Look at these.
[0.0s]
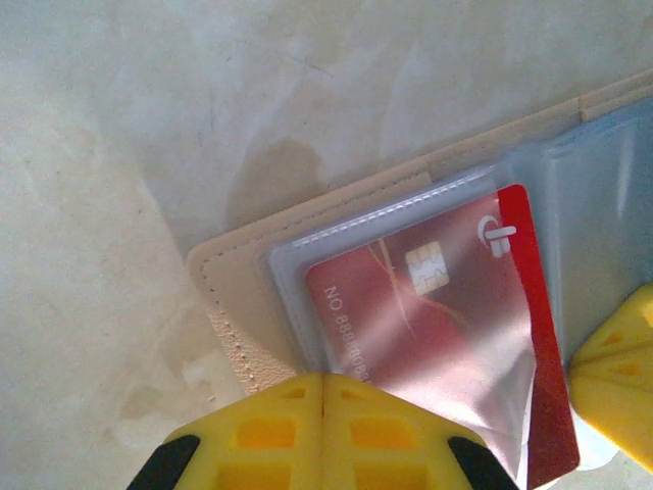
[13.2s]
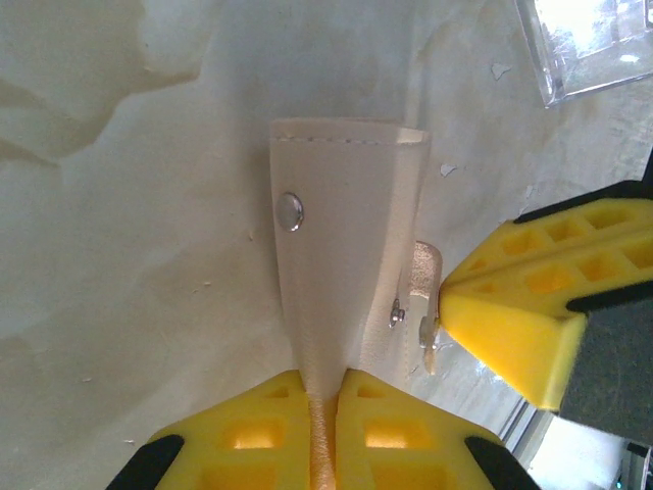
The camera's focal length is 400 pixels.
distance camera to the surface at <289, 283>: 75 mm.
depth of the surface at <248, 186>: 103 mm.
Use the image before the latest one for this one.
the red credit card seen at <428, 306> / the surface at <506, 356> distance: 26 mm.
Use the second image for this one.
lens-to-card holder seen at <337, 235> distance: 70 mm.
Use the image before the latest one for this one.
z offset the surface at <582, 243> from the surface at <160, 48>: 31 mm.
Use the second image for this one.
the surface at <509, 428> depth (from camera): 274 mm.
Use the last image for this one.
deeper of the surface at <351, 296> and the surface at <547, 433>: The surface at <547, 433>.
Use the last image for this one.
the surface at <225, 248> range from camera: 102 mm.
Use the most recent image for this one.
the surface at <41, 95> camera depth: 71 mm.
